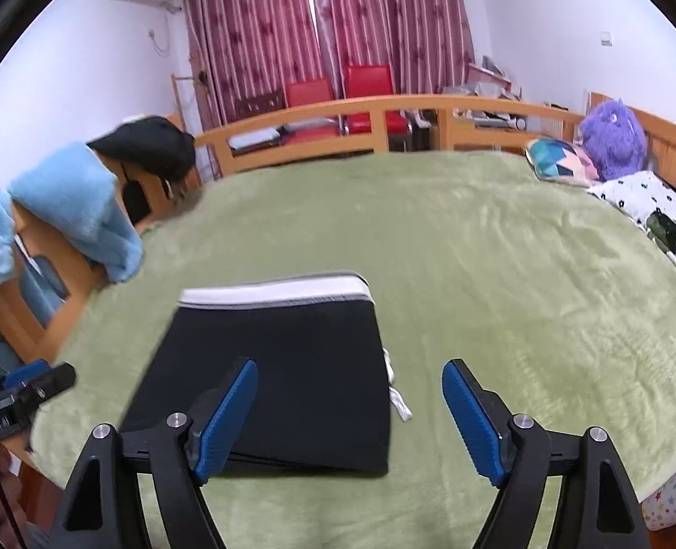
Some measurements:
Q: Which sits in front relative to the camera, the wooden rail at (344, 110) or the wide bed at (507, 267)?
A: Closer: the wide bed
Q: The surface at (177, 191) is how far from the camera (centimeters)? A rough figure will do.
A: The camera is 112 cm from the surface at (177, 191).
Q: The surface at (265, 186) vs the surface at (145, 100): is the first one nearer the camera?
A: Yes
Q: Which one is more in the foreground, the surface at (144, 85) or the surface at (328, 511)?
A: The surface at (328, 511), I think.
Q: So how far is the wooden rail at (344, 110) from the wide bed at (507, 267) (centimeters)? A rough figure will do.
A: The distance is about 86 cm.
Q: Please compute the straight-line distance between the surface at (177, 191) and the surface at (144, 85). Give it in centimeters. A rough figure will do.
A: 117 cm or so.
